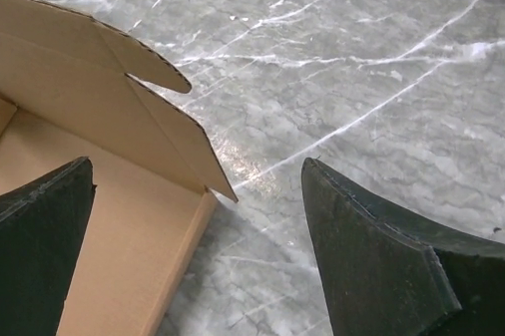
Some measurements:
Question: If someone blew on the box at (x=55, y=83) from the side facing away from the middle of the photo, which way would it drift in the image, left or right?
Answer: Right

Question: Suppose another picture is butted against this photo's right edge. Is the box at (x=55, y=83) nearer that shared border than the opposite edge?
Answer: No

